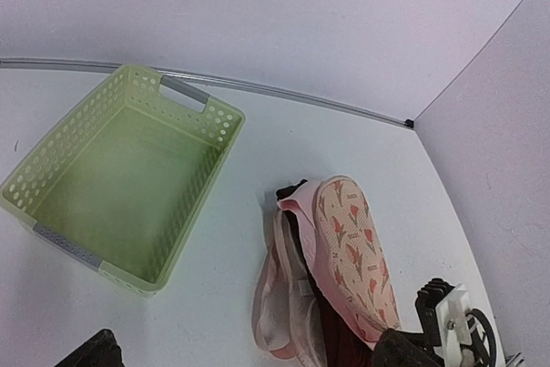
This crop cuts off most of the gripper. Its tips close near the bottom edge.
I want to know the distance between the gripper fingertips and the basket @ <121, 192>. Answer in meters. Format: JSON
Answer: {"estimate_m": 0.36}
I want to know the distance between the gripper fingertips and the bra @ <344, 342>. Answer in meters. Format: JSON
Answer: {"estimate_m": 0.30}
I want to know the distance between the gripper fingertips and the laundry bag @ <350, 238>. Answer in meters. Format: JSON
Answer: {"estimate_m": 0.35}
